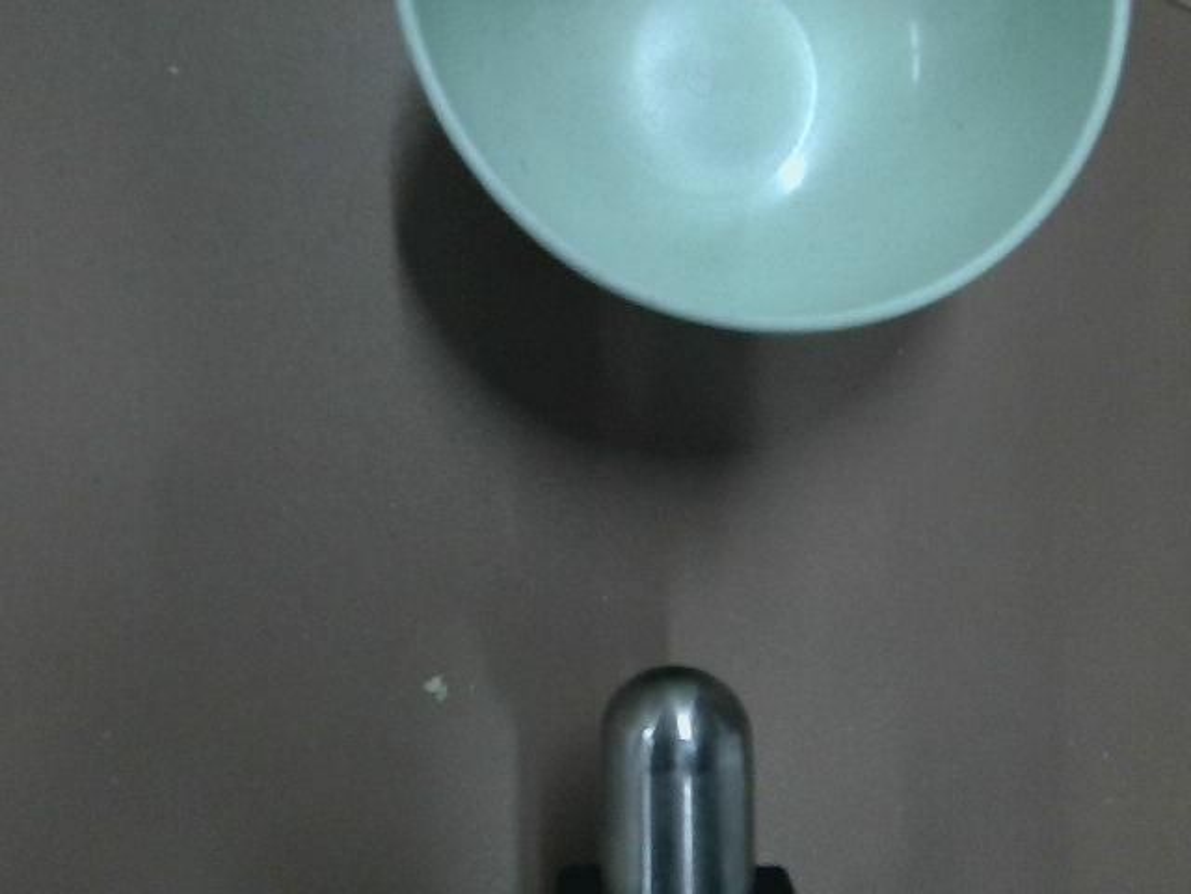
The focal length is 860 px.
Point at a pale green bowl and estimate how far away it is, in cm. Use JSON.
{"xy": [775, 166], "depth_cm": 20.1}
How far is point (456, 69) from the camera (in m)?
0.157
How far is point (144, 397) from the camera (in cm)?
19.0
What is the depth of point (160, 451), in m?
0.191
